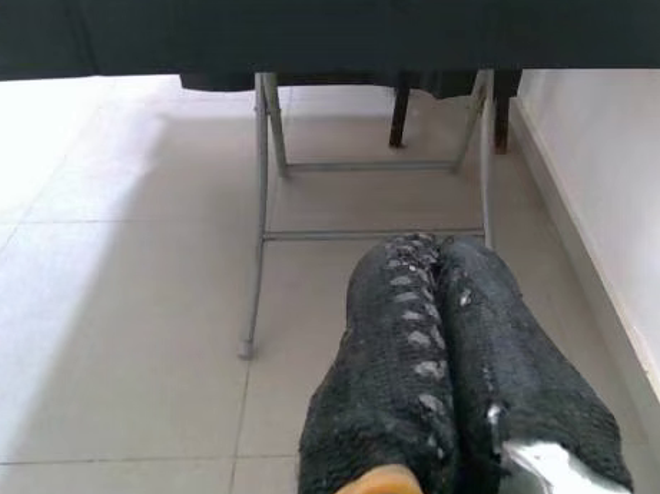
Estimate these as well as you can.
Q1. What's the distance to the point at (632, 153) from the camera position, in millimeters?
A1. 839 millimeters

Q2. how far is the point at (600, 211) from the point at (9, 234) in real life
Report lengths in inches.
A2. 45.5 inches

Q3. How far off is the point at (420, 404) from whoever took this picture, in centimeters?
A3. 6.2 centimeters

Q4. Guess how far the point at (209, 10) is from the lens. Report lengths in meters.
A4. 0.429 meters

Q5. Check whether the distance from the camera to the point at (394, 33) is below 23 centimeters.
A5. No

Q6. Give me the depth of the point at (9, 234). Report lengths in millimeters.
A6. 1241 millimeters

